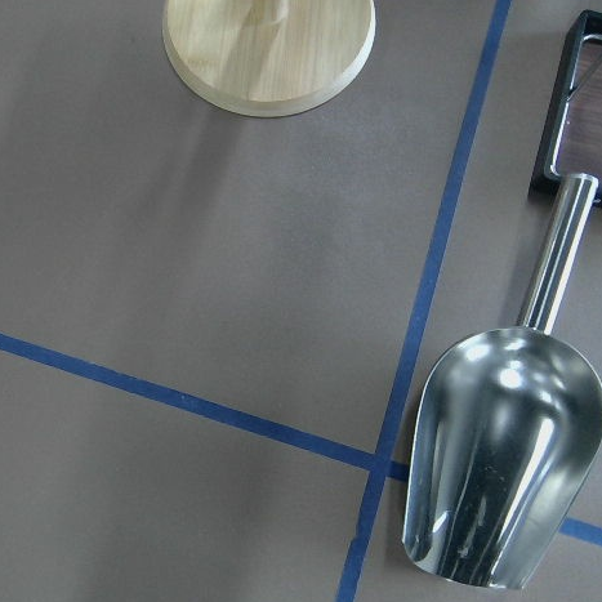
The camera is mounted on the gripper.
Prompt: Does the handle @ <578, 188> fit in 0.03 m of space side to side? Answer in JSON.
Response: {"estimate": true}

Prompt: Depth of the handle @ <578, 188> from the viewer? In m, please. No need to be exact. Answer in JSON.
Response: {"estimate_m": 0.33}

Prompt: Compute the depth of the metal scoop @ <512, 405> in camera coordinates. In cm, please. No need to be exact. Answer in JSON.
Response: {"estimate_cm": 33}

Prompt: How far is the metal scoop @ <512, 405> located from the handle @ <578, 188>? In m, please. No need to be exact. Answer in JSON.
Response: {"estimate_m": 0.12}

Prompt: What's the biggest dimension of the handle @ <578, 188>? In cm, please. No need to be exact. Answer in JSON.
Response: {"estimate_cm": 9}

